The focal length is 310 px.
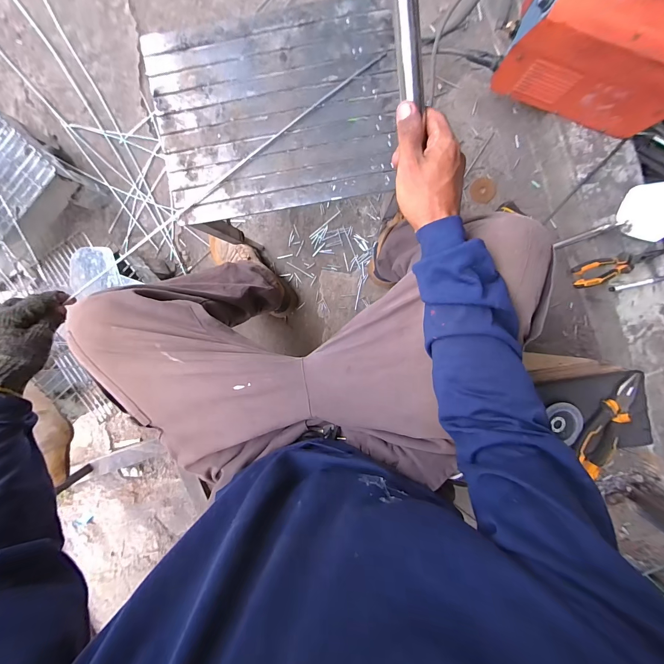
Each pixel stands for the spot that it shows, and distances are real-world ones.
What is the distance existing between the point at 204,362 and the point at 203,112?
1.148 ft

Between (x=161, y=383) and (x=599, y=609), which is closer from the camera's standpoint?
(x=599, y=609)

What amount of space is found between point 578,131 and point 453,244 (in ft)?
2.17

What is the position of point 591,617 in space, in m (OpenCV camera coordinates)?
(0.146, 0.160, 0.174)

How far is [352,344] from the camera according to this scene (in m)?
0.41

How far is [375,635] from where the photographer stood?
17.2 cm

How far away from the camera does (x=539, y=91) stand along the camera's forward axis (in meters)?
0.64

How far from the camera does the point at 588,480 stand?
0.27m

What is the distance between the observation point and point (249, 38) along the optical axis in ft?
1.35

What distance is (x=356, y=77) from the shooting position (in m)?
0.41

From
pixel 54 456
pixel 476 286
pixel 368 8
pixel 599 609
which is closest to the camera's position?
pixel 599 609

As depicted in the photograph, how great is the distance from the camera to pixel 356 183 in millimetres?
431

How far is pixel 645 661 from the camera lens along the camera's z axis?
154mm

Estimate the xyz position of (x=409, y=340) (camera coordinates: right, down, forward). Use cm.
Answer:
(9.8, 1.0, 39.2)

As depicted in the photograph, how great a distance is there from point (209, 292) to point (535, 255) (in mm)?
493

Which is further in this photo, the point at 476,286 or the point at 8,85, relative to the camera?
the point at 8,85

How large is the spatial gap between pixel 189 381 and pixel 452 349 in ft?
1.09

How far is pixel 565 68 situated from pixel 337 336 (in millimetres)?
668

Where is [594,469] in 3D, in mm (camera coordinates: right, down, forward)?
(451, 236, 529)

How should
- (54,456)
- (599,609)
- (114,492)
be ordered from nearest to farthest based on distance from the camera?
(599,609) < (54,456) < (114,492)

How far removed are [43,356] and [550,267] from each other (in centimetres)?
65.9

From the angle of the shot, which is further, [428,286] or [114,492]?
[114,492]

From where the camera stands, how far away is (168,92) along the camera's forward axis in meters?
0.42
